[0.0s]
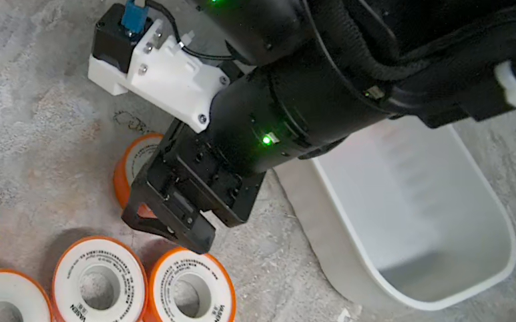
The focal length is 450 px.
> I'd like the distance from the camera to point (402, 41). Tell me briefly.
Maybe 22.5 cm.
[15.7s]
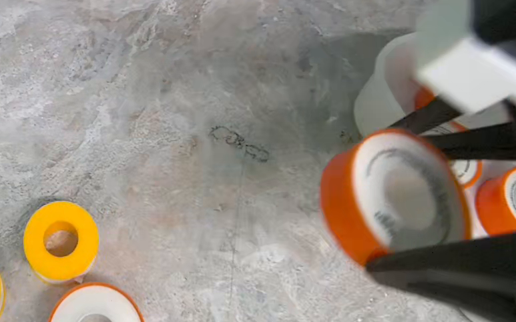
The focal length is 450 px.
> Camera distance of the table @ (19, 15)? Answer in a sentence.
The camera is 42.0 cm from the table @ (19, 15).
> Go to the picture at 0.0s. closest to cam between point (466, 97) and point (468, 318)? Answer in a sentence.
I'd say point (466, 97).
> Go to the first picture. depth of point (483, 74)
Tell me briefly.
Roughly 21.6 cm.
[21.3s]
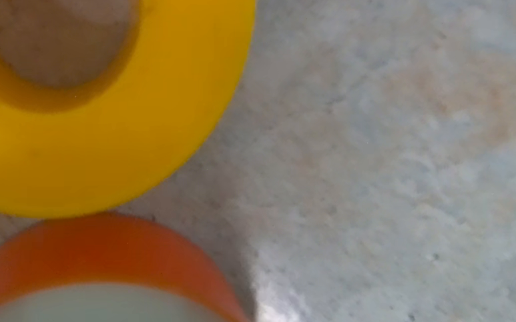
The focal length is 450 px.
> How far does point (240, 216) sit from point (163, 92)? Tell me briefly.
Approximately 4.4 cm.
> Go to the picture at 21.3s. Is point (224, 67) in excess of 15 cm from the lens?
no
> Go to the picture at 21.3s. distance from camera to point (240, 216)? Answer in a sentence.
I'd estimate 10.8 cm.
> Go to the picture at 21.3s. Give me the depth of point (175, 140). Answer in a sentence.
It's roughly 7.3 cm from the lens.
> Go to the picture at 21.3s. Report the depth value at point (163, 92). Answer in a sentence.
Point (163, 92) sits about 7.1 cm away.
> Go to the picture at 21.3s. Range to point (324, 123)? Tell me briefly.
Somewhere near 10.8 cm.
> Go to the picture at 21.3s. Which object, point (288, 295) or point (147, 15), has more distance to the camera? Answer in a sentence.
The farther one is point (288, 295).
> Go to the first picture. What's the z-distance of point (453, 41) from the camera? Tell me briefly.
Somewhere near 21.6 cm.
